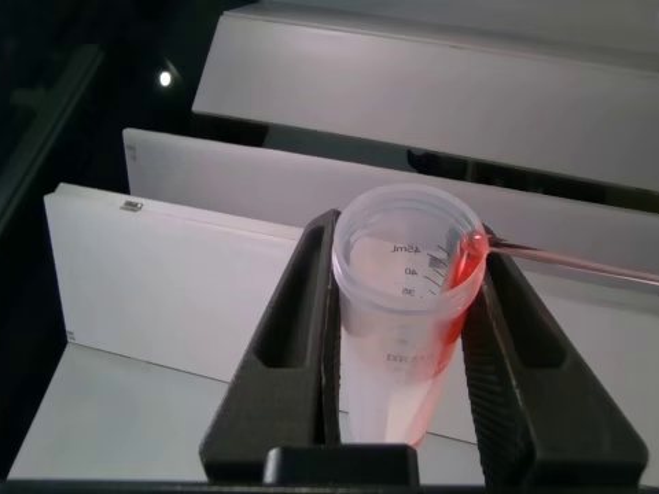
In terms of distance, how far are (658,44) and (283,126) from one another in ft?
5.202

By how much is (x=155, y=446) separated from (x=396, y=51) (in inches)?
56.27

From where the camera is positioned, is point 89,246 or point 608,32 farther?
point 608,32

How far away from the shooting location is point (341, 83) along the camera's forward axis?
1593 mm

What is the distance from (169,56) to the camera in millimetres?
2567

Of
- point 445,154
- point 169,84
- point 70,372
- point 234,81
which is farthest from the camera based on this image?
point 169,84

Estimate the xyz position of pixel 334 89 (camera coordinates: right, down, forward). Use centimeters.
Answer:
(1.9, -56.5, 159.5)

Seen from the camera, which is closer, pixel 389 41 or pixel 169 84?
pixel 389 41

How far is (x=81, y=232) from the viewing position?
105.3cm

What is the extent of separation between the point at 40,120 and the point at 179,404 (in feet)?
5.872

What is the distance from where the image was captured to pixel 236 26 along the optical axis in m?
1.670

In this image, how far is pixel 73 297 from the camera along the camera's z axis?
1.150 m

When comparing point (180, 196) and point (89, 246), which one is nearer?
point (89, 246)

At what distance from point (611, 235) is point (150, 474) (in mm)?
1230

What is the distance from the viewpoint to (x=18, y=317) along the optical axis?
2.192 metres

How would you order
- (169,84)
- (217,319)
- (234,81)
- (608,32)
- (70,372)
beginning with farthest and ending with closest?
(169,84) > (608,32) > (234,81) > (70,372) > (217,319)

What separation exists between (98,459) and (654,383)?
1.248 m

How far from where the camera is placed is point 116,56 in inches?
97.16

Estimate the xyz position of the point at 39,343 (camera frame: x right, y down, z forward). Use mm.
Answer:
(-1458, 487, 2303)

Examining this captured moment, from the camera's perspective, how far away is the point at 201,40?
250.3 centimetres

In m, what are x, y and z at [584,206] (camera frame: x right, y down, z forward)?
(0.605, -0.096, 1.019)

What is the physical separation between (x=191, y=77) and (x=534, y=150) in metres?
1.925

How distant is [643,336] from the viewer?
2.633 feet
